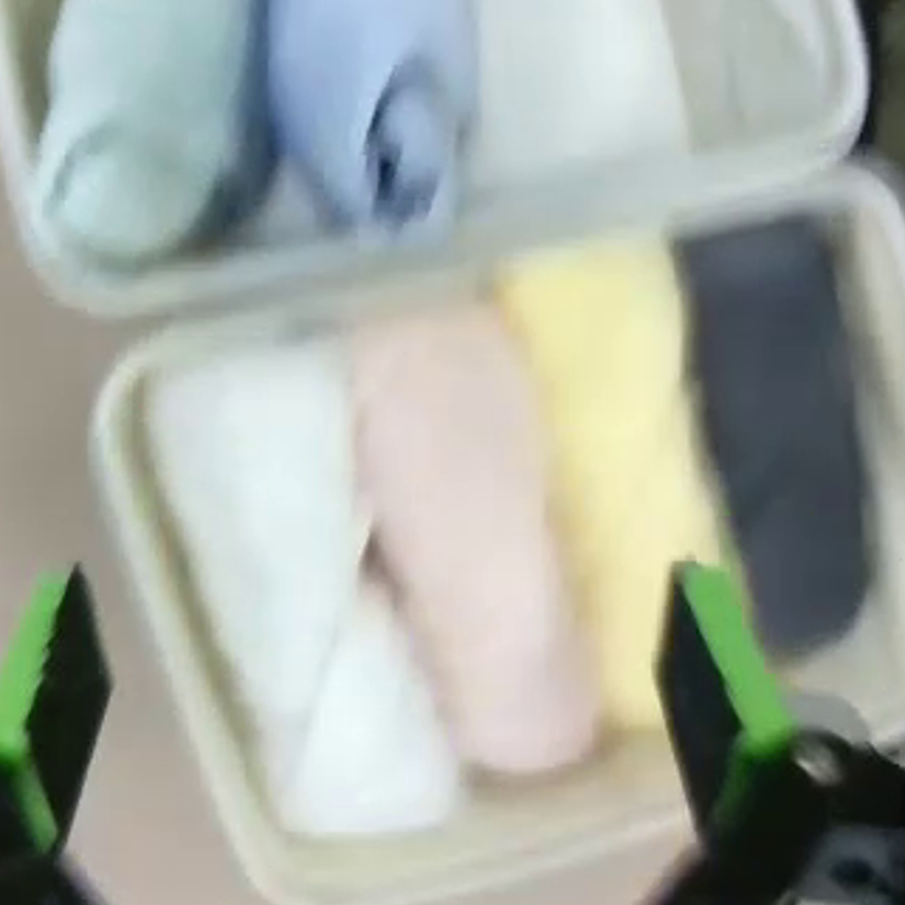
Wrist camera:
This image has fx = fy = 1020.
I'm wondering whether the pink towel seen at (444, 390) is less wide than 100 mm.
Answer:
Yes
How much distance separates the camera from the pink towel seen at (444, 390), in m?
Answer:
0.363 m
